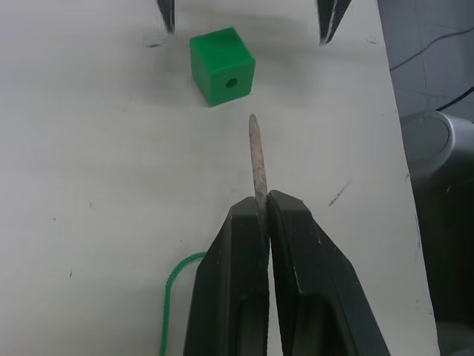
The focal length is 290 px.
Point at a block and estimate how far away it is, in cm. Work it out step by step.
Position in the image: (223, 63)
Endpoints: (212, 33), (233, 98)
Span in pixels = √((233 - 212)² + (98 - 33)²) = 68 px
Actual span ≈ 3.8 cm
Distance from the camera = focal length × actual span / span in pixels = 290 × 3.8 / 68 = 16.2 cm
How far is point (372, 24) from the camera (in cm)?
22.1
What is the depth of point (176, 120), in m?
0.169
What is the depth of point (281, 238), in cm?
7.1
